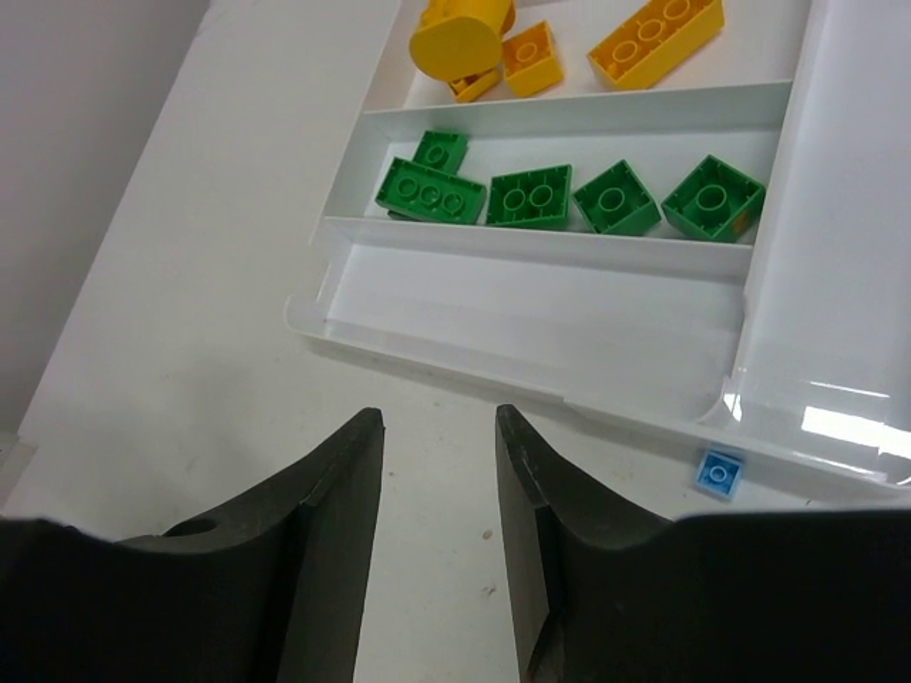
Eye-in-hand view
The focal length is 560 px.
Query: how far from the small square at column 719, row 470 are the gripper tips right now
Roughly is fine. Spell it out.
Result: fifteen centimetres
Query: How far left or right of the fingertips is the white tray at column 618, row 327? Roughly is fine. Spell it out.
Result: nine centimetres to the right
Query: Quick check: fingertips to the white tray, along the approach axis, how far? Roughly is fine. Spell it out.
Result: eleven centimetres
